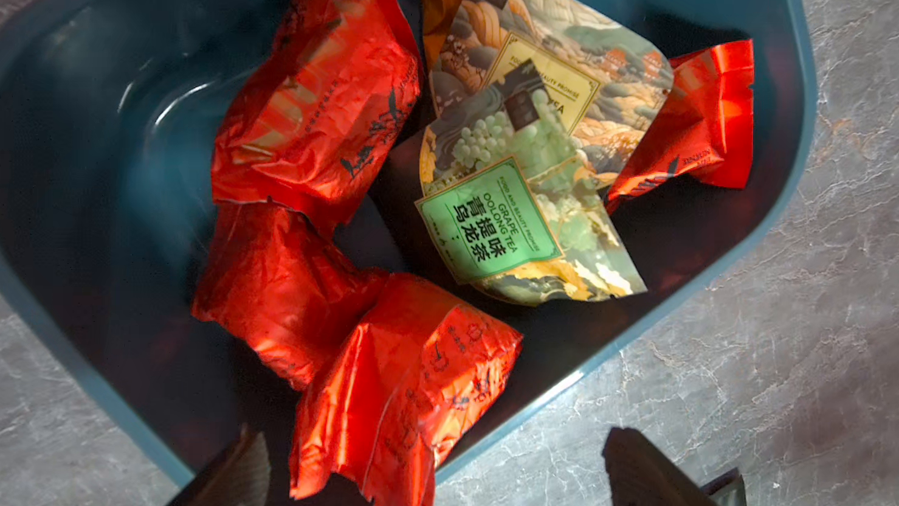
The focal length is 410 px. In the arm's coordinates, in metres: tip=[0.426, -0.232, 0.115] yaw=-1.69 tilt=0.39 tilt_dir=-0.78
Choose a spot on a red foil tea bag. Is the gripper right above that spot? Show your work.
Red foil tea bag: pixel (415, 378)
Spot straight below the gripper: (421, 403)
Gap right in the image: about 0.000 m
Gap up in the image: about 0.004 m
Image right, in the arm's axes = (cos(yaw), sin(yaw)) = (cos(-1.69), sin(-1.69)) = (-0.119, -0.993)
Image up, in the arm's axes = (-sin(yaw), cos(yaw)) = (0.993, -0.119)
Move = gap right * image right + gap up * image up = 0.000 * (-0.119, -0.993) + 0.004 * (0.993, -0.119) = (0.004, 0.000) m
New position = tip + move = (0.426, -0.232) + (0.004, 0.000) = (0.430, -0.232) m
Length of the move = sqrt(0.004^2 + 0.000^2) = 0.004 m
Lined up (within 0.02 m)? 0.004 < 0.02, so yes
